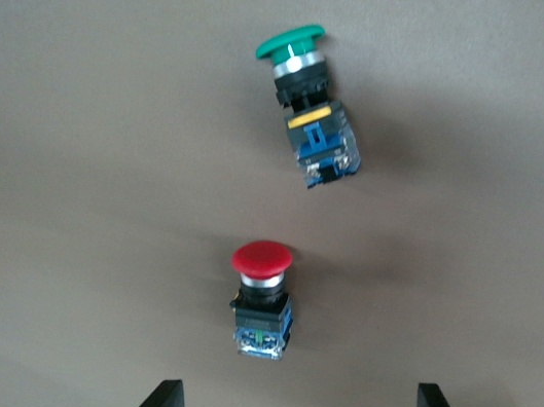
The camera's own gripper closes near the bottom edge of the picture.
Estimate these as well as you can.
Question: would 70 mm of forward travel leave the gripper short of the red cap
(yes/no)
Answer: Yes.

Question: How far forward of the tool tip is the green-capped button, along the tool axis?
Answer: Roughly 51 mm.

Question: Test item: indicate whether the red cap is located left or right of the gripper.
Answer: Left for the red cap.

